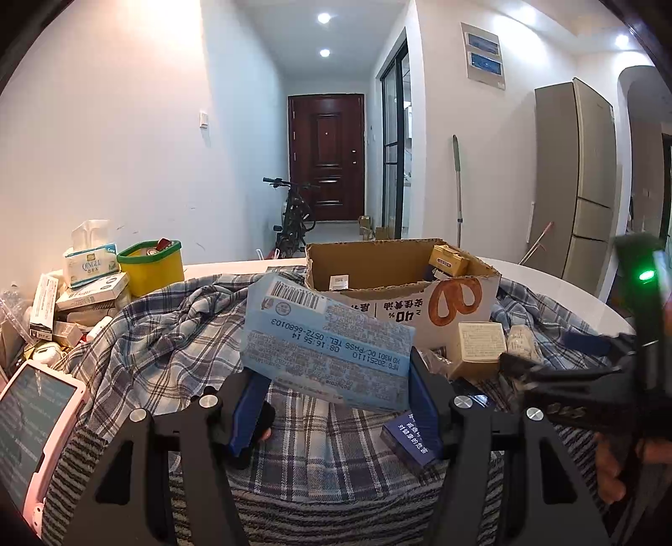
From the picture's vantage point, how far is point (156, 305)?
323mm

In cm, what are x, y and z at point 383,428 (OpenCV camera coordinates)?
(3.8, 11.6, 18.0)

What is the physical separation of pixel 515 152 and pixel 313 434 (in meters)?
2.02

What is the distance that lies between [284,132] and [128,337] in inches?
153.52

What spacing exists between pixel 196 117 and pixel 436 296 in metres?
1.39

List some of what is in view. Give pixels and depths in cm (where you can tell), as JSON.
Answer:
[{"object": "open cardboard box", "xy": [402, 290], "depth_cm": 24.1}, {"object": "pink tablet", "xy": [34, 420]}, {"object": "light blue packet", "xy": [328, 340], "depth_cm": 9.6}, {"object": "dark blue box", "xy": [409, 437], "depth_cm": 16.6}, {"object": "tissue box", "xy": [90, 260]}, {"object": "plaid cloth", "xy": [168, 344], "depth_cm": 26.8}]

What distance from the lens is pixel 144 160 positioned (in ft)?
2.21

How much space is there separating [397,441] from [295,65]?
156.35 inches

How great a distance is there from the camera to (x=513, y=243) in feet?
5.29

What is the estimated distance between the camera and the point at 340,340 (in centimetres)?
9.7

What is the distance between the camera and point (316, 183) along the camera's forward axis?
13.117ft

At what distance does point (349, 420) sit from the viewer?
20.7cm

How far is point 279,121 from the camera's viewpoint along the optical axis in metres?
2.94

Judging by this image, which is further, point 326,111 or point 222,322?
point 326,111

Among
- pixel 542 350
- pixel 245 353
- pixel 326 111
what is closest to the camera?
pixel 245 353

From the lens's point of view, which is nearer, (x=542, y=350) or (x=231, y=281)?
(x=542, y=350)

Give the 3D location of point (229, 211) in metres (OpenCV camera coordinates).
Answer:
(-0.707, -0.481, 1.578)

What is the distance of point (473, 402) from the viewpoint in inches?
2.87
